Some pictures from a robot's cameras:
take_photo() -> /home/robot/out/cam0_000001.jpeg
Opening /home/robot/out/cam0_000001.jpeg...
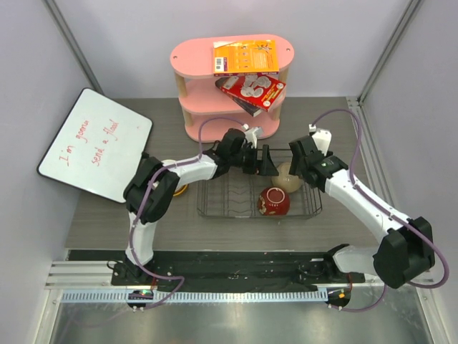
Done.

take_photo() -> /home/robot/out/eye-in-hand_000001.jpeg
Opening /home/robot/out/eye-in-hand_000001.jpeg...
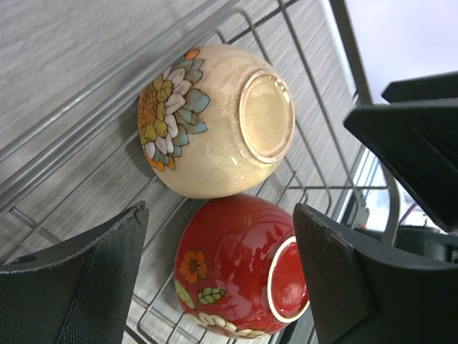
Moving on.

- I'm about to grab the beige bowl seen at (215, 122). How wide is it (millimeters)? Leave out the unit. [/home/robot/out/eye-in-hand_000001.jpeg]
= 99
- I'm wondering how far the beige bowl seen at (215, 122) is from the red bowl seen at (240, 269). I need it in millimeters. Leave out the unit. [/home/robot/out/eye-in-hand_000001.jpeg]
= 94
